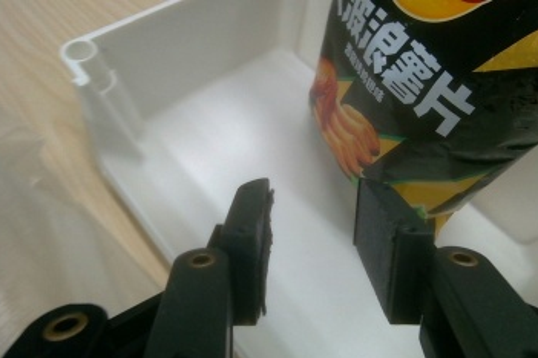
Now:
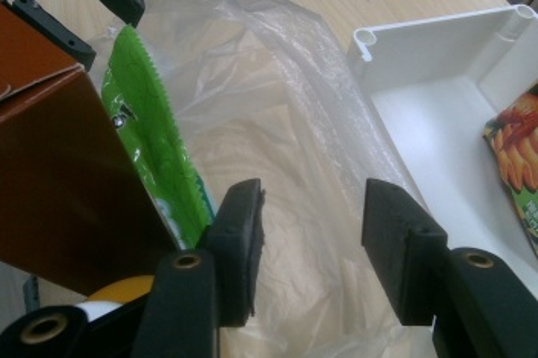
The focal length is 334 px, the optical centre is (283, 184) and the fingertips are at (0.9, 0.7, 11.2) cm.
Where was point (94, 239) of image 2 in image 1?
out of view
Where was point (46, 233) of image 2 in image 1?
out of view
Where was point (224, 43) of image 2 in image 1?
out of view
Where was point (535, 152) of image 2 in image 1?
[344, 128]
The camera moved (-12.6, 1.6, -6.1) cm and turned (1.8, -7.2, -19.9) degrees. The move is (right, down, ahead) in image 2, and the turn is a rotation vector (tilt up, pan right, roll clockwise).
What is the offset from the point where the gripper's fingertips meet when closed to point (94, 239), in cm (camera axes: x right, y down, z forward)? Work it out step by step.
Match in image 1: out of view, so can't triangulate
Depth ~ 12.7 cm
Right of the camera = (x - centre x) * depth / focal length = (94 - 283) * 12.7 / 334 = -7.2 cm
Down from the camera = (y - centre y) * depth / focal length = (239 - 184) * 12.7 / 334 = 2.1 cm
From the fingertips = (right, down, depth) - fingertips = (-7.2, 2.1, 12.7) - (0.9, 0.7, 11.2) = (-8.1, 1.4, 1.5) cm
Is that point where the fingertips would close? no
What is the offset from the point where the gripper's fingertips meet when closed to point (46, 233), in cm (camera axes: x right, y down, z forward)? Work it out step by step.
Match in image 1: out of view, so can't triangulate
Depth ~ 10.4 cm
Right of the camera = (x - centre x) * depth / focal length = (46 - 283) * 10.4 / 334 = -7.4 cm
Down from the camera = (y - centre y) * depth / focal length = (233 - 184) * 10.4 / 334 = 1.5 cm
From the fingertips = (right, down, depth) - fingertips = (-7.4, 1.5, 10.4) - (0.9, 0.7, 11.2) = (-8.3, 0.8, -0.8) cm
Is that point where the fingertips would close? no
